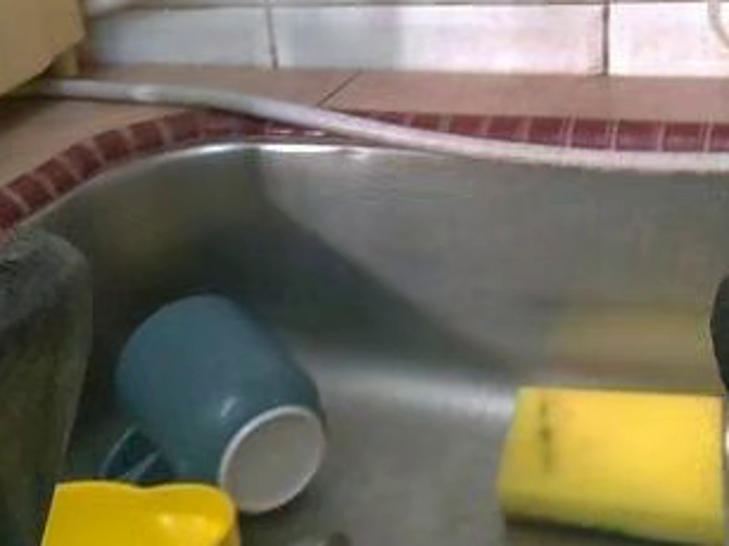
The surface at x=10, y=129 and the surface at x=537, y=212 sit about 28.5 centimeters from each other.
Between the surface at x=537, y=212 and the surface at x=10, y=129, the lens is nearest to the surface at x=537, y=212.
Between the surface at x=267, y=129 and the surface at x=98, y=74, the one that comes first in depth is the surface at x=267, y=129.
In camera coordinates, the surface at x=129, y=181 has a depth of 48.1 centimeters.
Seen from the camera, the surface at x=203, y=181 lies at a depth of 49.4 centimeters.
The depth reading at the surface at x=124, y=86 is 52.8 centimeters.
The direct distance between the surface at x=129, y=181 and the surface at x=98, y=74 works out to 13.6 centimeters.
